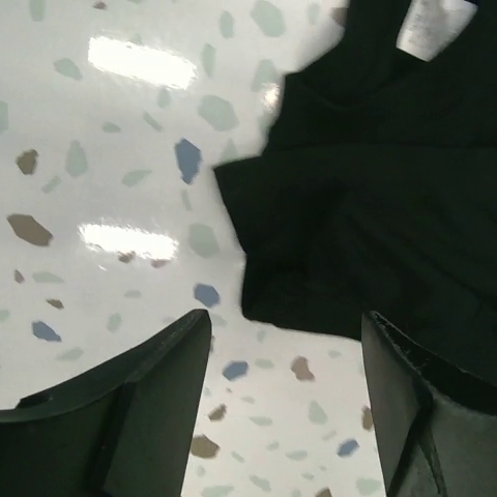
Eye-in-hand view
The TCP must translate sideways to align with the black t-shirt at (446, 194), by 8.8 centimetres to the right.
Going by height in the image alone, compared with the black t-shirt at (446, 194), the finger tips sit lower.
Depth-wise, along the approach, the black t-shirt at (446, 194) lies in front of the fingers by 9.6 centimetres.
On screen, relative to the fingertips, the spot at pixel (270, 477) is lower.
